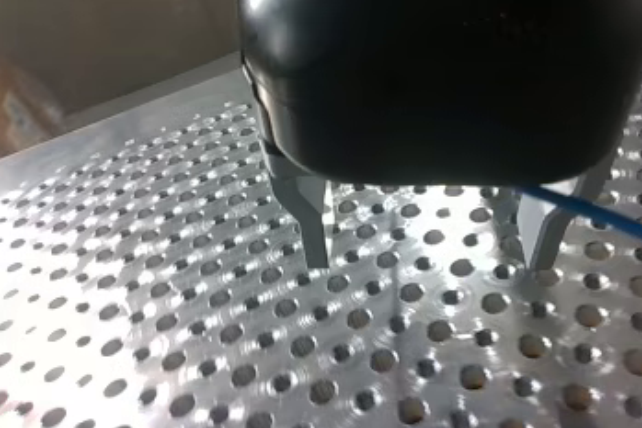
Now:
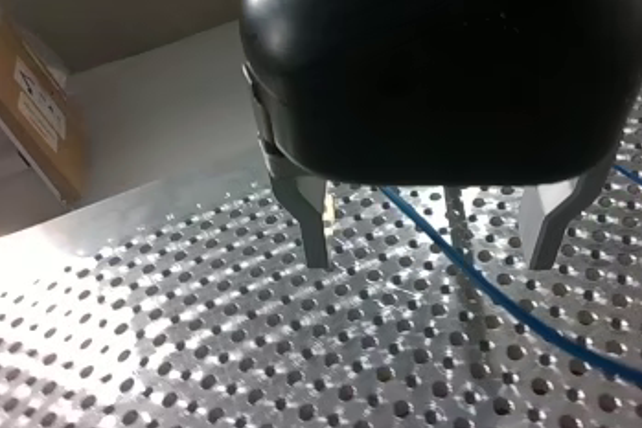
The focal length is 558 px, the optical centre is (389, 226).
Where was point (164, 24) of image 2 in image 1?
[160, 62]
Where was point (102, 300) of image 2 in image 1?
[40, 225]
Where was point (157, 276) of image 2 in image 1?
[109, 196]
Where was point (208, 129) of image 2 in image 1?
hidden
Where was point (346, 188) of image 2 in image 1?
hidden
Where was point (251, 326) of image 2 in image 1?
[220, 231]
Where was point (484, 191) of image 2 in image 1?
hidden
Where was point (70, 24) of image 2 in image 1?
[65, 65]
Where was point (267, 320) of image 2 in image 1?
[241, 225]
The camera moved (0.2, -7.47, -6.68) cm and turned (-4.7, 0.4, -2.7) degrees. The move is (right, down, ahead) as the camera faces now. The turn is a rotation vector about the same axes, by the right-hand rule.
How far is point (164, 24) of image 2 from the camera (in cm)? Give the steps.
Same point in image 1: (160, 62)
Lens distortion: small
Corrected for the turn = (160, 62) rotated by (4.7, -0.4, 2.7) degrees = (158, -1)
Shift in y = -1 - 24 = -25 px
Pixels from centre = -1 - 226 = -227 px
Depth = (focal length * move down - pixels from centre * move ahead) / shift = (558 * (-7.47) - (-227) * (-6.68)) / (-25) = (-4168.26 - 1516.36) / (-25) = -5684.62 / (-25) = 227.4 cm
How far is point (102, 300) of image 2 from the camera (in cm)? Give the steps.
Same point in image 1: (40, 225)
Lens distortion: small
Corrected for the turn = (40, 225) rotated by (4.7, -0.4, 2.7) degrees = (34, 162)
Shift in y = 162 - 300 = -138 px
Pixels from centre = 162 - 226 = -64 px
Depth = (focal length * move down - pixels from centre * move ahead) / shift = (558 * (-7.47) - (-64) * (-6.68)) / (-138) = (-4168.26 - 427.52) / (-138) = -4595.78 / (-138) = 33.3 cm
